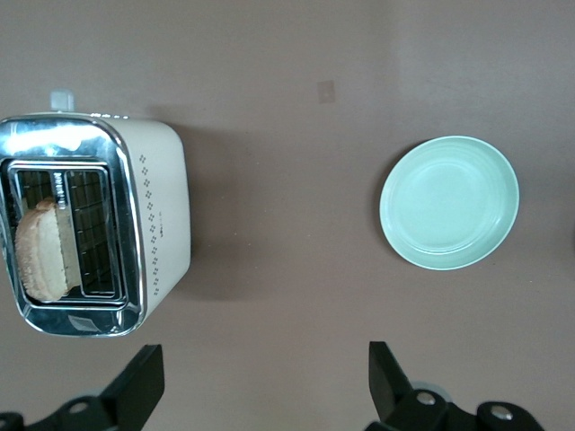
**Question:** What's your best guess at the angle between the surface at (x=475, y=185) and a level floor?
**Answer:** approximately 3 degrees

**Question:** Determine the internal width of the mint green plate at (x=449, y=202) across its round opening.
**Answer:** approximately 0.19 m

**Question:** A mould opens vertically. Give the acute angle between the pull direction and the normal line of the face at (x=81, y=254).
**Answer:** approximately 53 degrees

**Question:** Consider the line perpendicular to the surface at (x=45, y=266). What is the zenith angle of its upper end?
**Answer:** approximately 87 degrees

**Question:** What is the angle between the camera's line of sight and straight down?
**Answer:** approximately 14 degrees

